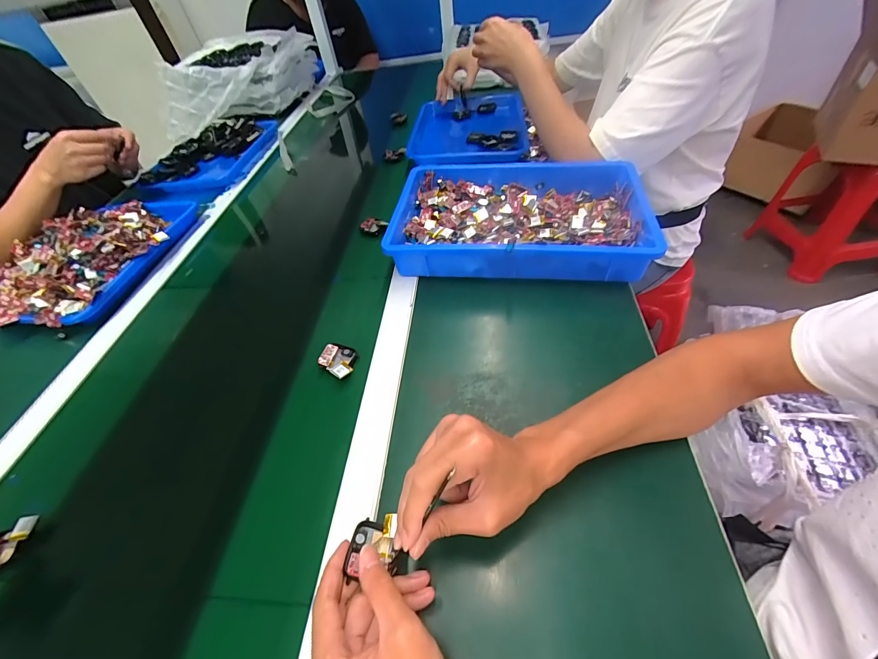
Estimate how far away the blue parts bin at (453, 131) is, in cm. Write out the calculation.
Opposite edges: (406, 145), (528, 139)
Real size: about 28.6 cm
Size in the image = sqrt((528 - 406)^2 + (145 - 139)^2) = 122 px
Focal length: about 380 px
Depth = focal length * real size / size in the image = 380 * 28.6 / 122 = 89.1 cm
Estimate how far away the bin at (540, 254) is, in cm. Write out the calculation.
Opposite edges: (384, 233), (666, 242)
Real size: about 44.5 cm
Size in the image = sqrt((666 - 384)^2 + (242 - 233)^2) = 282 px
Depth = focal length * real size / size in the image = 380 * 44.5 / 282 = 60.0 cm
